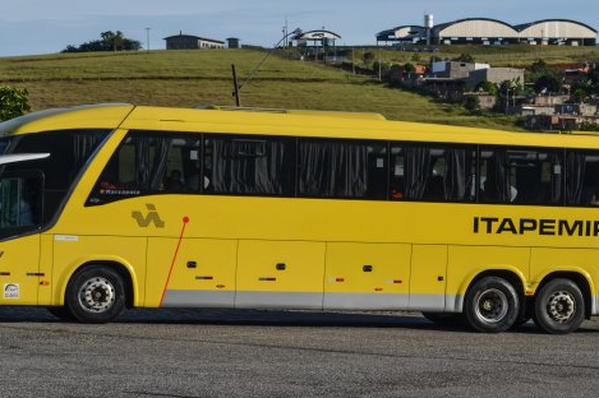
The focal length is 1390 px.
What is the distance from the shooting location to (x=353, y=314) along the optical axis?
89.2 feet

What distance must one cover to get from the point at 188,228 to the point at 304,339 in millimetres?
2776

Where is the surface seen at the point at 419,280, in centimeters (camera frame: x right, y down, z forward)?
(194, 131, 2257)

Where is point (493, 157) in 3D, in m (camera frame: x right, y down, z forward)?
(3.19, -0.68, 22.88)

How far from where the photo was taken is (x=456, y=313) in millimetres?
23335

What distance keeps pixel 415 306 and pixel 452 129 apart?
3.01 meters

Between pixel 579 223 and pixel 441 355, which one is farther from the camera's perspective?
pixel 579 223

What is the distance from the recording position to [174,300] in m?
21.7

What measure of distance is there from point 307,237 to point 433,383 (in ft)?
22.3

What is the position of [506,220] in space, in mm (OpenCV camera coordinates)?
(3394, 346, 22831)

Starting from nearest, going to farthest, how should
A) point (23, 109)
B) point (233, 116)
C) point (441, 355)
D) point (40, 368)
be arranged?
point (40, 368) → point (441, 355) → point (233, 116) → point (23, 109)

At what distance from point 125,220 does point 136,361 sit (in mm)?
5162

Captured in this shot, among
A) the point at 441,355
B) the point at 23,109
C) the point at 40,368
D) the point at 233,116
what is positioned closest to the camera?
the point at 40,368

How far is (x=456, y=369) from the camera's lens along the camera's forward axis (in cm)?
1713

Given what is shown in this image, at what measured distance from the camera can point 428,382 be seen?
15745mm

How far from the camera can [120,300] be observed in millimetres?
21588

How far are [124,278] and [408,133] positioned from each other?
5162 millimetres

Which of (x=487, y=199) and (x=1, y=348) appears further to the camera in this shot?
(x=487, y=199)

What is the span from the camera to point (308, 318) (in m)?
25.4

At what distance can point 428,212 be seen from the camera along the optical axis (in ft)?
74.2

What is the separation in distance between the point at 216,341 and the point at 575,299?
22.1 feet

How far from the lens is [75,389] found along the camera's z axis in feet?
46.5
